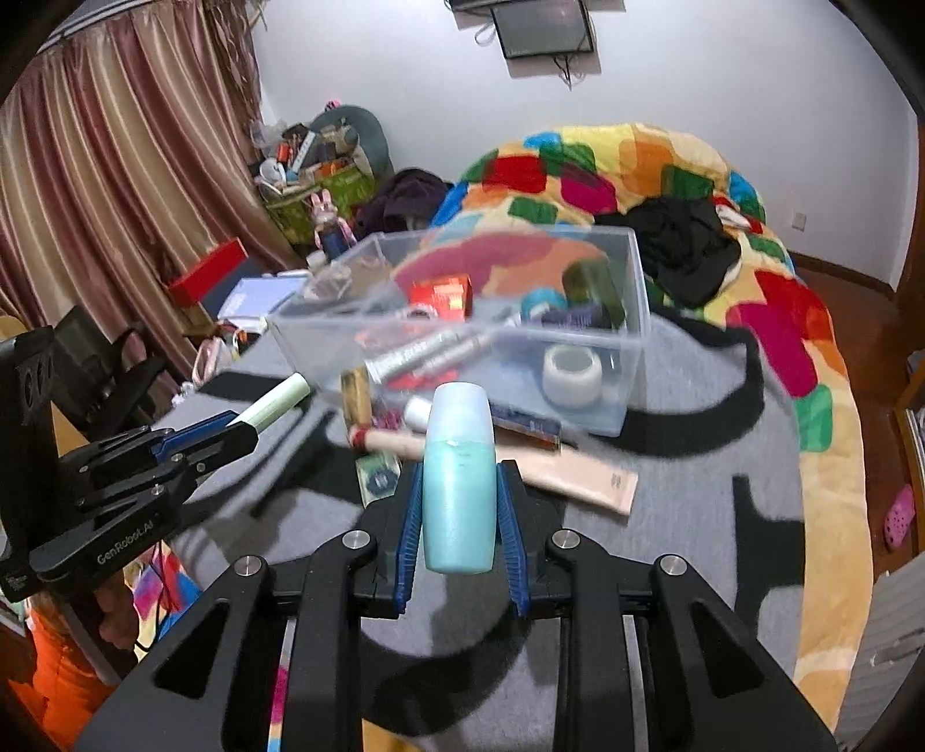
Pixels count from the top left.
Across, is the turquoise bottle at (459, 492) bigger than 0.05 m? Return a boolean.
=> false
Does the dark green jar or the red box sit farther from the camera?
=> the red box
Of the two, the small white bottle at (418, 411) and the turquoise bottle at (459, 492), which is closest to the camera?
=> the turquoise bottle
Where along the depth axis is the long beige tube, counting from the camera (metres)?
=> 0.179 m
